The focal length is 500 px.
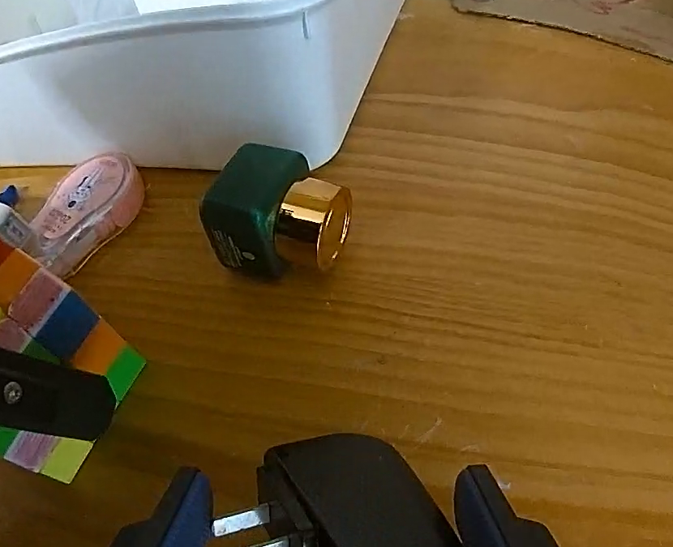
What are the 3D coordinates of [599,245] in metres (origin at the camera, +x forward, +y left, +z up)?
(0.190, -0.110, 0.015)

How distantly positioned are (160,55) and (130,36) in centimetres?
1.3

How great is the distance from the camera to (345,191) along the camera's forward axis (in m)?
0.170

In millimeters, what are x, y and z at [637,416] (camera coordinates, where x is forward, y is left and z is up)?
(150, -108, -47)

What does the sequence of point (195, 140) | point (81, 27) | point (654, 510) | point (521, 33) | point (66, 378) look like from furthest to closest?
point (521, 33) → point (195, 140) → point (81, 27) → point (654, 510) → point (66, 378)

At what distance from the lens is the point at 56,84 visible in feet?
0.601

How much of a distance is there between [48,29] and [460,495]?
449 millimetres

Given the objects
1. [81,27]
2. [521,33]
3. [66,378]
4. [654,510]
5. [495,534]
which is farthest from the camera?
[521,33]

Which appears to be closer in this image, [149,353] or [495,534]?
[495,534]

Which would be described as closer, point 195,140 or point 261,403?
point 261,403

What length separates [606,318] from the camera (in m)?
0.172

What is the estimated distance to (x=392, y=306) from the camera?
0.598 feet

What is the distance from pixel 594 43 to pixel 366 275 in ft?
0.789

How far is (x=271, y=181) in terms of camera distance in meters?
0.165

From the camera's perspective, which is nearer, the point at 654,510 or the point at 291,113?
the point at 654,510

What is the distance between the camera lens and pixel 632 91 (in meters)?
0.248

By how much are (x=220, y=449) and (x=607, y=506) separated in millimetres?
133

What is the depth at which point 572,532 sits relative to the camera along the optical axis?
0.132 meters

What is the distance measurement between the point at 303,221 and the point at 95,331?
75 millimetres

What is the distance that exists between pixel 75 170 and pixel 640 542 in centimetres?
27.8

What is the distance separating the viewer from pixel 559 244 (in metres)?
0.192

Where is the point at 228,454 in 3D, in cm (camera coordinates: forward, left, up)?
(15.8, 3.7, -6.0)

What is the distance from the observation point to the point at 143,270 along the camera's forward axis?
0.203 m
